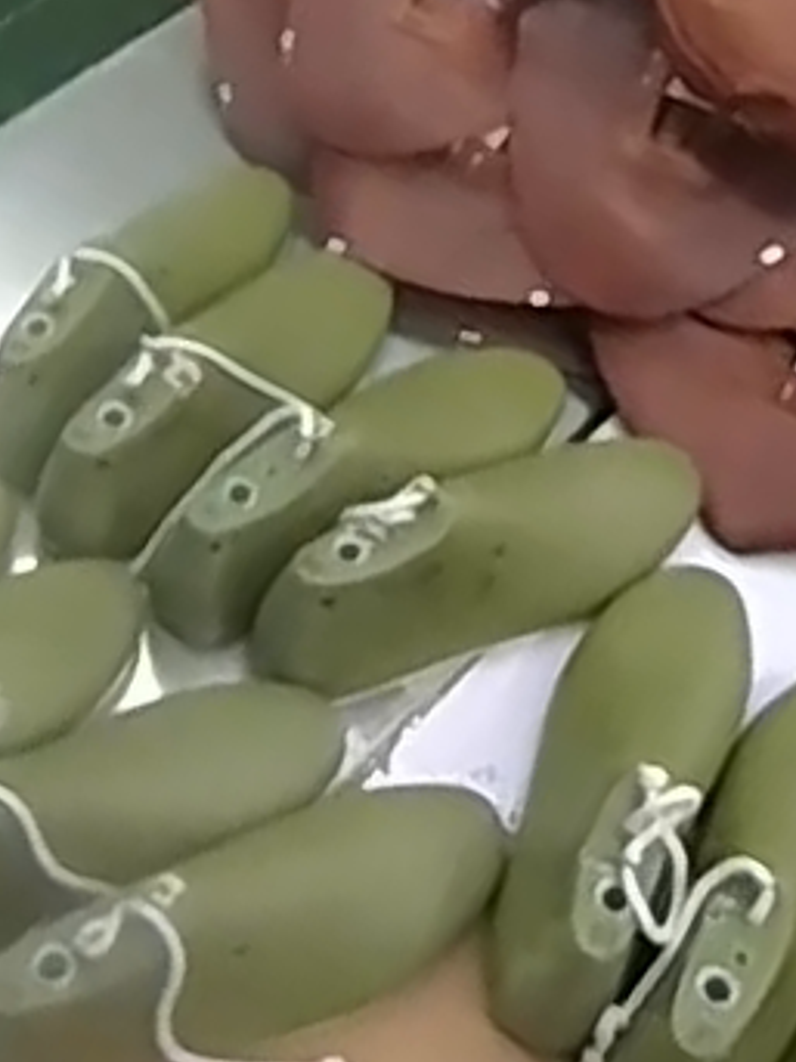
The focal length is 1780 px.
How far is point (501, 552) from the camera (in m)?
0.84
